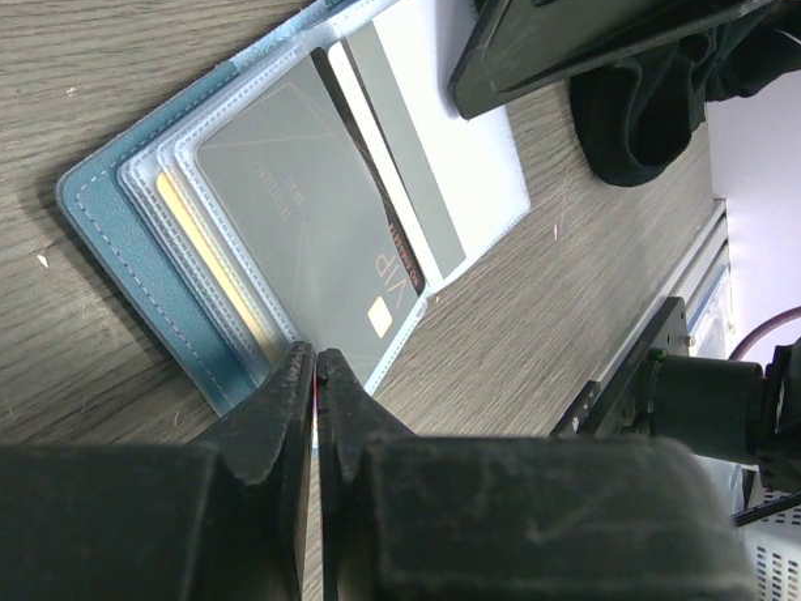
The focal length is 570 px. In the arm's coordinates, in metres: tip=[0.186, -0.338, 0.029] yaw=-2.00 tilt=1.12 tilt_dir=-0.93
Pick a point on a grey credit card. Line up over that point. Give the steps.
Grey credit card: pixel (285, 162)
Where the gripper would land: (271, 355)
Offset right in the picture ≈ -0.012 m (measured parallel to the ground, though from here the point appears right of the landing spot)
Offset up in the picture ≈ 0.050 m
Picture right, in the arm's axes = (cos(yaw), sin(yaw)) = (cos(-2.00), sin(-2.00)) = (-0.416, -0.909)
Picture up, in the arm's axes = (-sin(yaw), cos(yaw)) = (0.909, -0.416)
Move = offset right · picture right + offset up · picture up = -0.012 · (-0.416, -0.909) + 0.050 · (0.909, -0.416) = (0.050, -0.010) m
Goal = tip + move = (0.186, -0.338) + (0.050, -0.010) = (0.236, -0.348) m
Distance to move = √(0.050² + (-0.010)²) = 0.051 m
Lined up before moving (within 0.02 m)? 0.051 ≥ 0.02, so no
